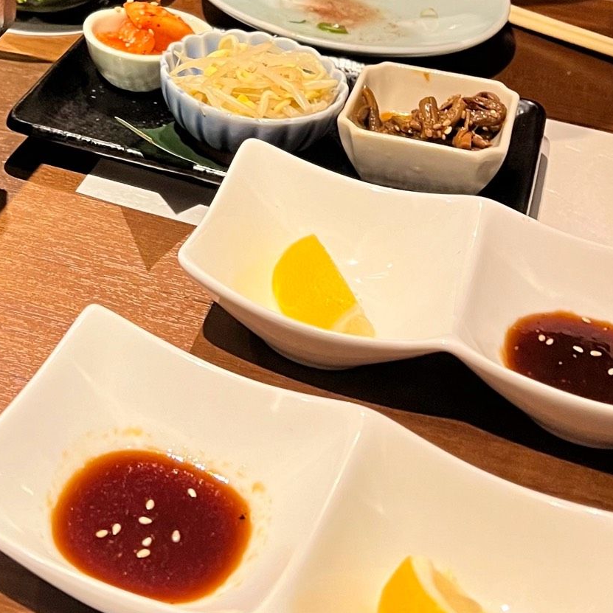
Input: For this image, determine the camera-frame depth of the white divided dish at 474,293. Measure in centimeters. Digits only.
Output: 60.7
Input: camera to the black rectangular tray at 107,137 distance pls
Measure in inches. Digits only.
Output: 26.7
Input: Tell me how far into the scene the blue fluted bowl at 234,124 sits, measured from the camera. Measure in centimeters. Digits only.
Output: 67.5
